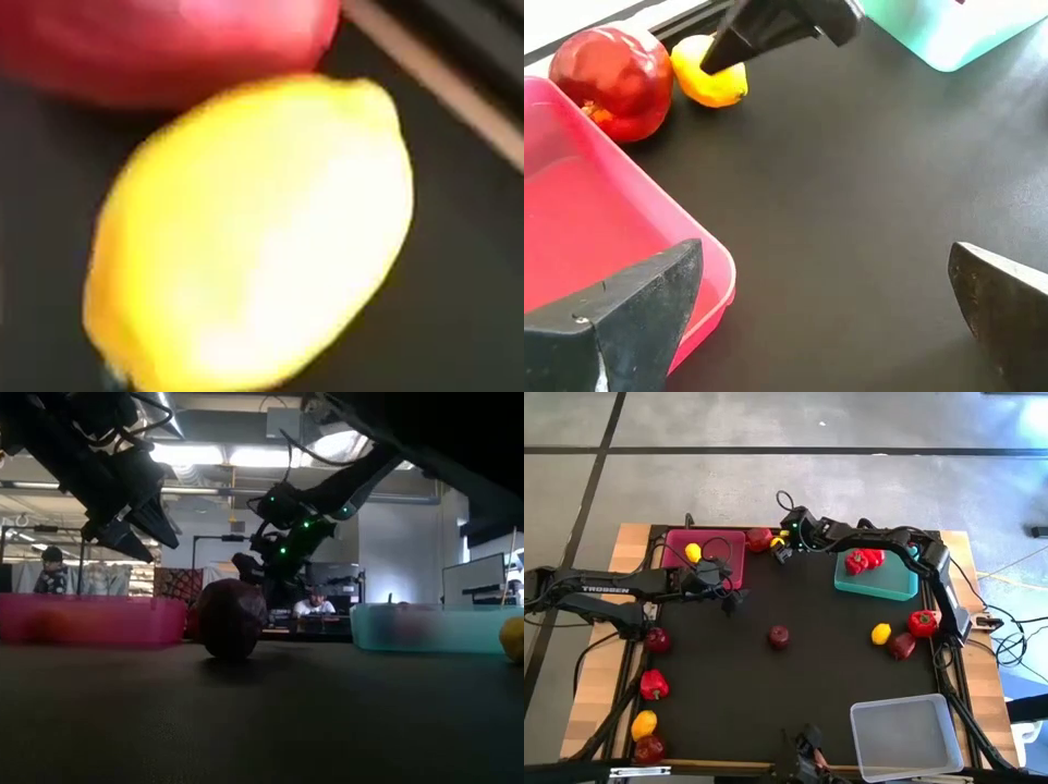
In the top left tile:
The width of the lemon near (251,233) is 6 centimeters.
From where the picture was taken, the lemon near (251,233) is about 13 centimeters away.
